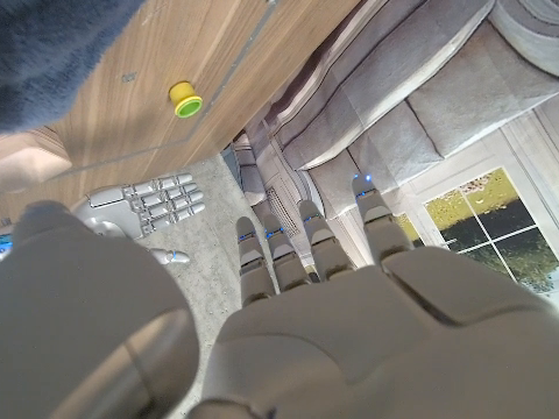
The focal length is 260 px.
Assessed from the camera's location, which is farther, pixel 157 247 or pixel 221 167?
pixel 221 167

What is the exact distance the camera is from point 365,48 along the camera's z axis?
59.3 cm

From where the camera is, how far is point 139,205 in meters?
0.403

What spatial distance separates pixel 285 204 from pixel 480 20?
59.6cm

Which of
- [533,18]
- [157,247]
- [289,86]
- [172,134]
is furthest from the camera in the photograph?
[157,247]

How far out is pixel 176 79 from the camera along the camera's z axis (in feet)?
1.398

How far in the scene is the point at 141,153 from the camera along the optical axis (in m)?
0.600

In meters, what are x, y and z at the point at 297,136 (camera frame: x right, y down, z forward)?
(0.050, -0.198, 0.783)

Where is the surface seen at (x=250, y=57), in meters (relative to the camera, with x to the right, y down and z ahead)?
(-0.057, -0.267, 0.503)

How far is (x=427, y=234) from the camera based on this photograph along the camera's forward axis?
63.4 centimetres

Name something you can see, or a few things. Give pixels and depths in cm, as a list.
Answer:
- cup (184, 99): 45.9 cm

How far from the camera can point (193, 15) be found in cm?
32.7

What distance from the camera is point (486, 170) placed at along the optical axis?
54.7cm

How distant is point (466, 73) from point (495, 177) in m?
0.191

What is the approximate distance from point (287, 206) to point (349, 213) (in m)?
0.212

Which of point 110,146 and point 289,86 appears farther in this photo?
point 289,86

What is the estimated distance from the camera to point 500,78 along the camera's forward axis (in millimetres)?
500

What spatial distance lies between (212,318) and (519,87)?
915 millimetres
